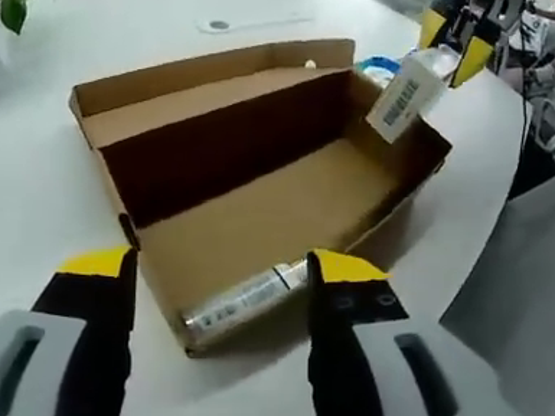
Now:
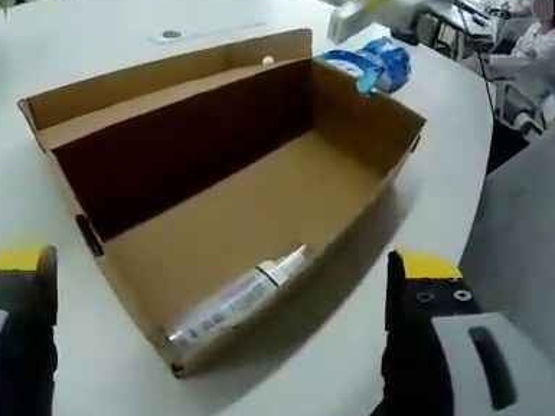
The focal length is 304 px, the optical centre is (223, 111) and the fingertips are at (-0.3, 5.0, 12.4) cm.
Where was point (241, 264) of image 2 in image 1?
[259, 264]
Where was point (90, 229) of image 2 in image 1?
[130, 227]
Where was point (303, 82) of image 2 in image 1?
[341, 92]
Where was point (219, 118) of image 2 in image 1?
[259, 122]
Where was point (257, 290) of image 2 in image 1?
[269, 288]
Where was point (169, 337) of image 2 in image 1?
[186, 322]
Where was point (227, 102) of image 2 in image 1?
[267, 108]
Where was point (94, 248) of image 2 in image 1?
[133, 243]
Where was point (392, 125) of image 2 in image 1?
[420, 147]
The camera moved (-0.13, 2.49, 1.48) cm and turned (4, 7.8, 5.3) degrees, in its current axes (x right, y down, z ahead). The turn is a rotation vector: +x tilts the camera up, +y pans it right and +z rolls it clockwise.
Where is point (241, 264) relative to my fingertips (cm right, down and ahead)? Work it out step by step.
In image 1: (259, 264)
Lens distortion: noticeable, but triangulation still works here
Without the rotation = (259, 264) rotated by (-4, -7.8, -5.3) degrees = (233, 288)
Parallax in y = 288 − 264 = 24 px
Pixels from centre = 288 − 111 = 177 px
Depth = (focal length × move down − pixels from centre × move ahead) ÷ parallax = (304 × 2.49 − 177 × 1.48) ÷ 24 = (756.96 − 261.96) ÷ 24 = 495 ÷ 24 = 20.6 cm
Right of the camera ≈ 1.3 cm
Down from the camera ≈ 11.4 cm
Offset = (right, down, depth) − fingertips = (1.3, 11.4, 20.6) − (-0.3, 5.0, 12.4) = (1.6, 6.4, 8.2) cm
Would the fingertips close on that exact spot? no
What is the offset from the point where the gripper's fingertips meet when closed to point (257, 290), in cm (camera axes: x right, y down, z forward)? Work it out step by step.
In image 1: (269, 288)
Lens distortion: too large to triangulate
Depth by eye ≈ 17.2 cm
Right of the camera ≈ 2.2 cm
Down from the camera ≈ 11.5 cm
Offset = (right, down, depth) − fingertips = (2.2, 11.5, 17.2) − (-0.3, 5.0, 12.4) = (2.5, 6.5, 4.8) cm
Would the fingertips close on that exact spot? no
